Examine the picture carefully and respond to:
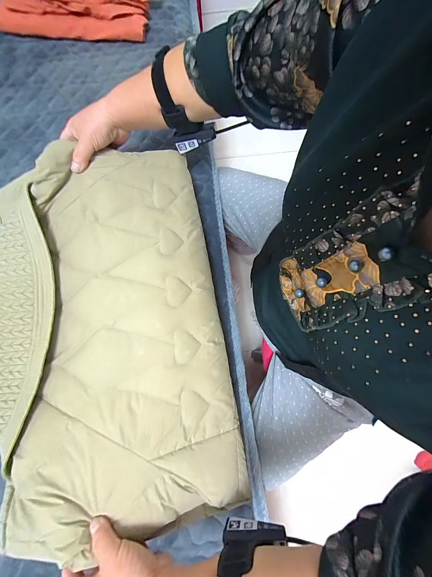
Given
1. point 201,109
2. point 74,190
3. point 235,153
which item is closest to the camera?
point 201,109

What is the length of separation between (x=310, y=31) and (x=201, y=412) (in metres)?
0.410

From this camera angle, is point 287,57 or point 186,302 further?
point 186,302

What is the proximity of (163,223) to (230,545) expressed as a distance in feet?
1.300

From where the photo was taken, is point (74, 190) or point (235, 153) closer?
point (74, 190)

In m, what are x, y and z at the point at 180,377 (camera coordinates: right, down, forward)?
(-0.046, 0.119, 0.338)

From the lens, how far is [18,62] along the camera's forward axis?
53.0 cm

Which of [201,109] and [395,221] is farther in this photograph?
[201,109]

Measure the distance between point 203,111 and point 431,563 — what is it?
0.458m

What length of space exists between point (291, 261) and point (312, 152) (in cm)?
9.7

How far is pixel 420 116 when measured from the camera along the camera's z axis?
0.131 m

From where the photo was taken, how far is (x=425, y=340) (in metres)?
0.143

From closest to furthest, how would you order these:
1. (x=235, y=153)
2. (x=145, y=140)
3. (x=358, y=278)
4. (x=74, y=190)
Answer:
(x=358, y=278) → (x=74, y=190) → (x=145, y=140) → (x=235, y=153)

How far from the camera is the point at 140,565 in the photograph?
254 millimetres

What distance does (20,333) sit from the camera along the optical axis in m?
0.345

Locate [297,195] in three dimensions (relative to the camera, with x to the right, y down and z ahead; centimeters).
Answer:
(7.5, -8.6, 21.4)

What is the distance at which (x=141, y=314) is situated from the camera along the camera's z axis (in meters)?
0.349

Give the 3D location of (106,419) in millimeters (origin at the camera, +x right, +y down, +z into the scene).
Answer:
(-137, 164, 320)

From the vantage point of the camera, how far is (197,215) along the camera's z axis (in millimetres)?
407

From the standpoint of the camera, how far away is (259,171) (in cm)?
108.1

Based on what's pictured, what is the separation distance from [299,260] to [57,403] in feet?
1.151

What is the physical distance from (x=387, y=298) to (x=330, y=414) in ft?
1.036

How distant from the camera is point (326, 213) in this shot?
7.63 inches
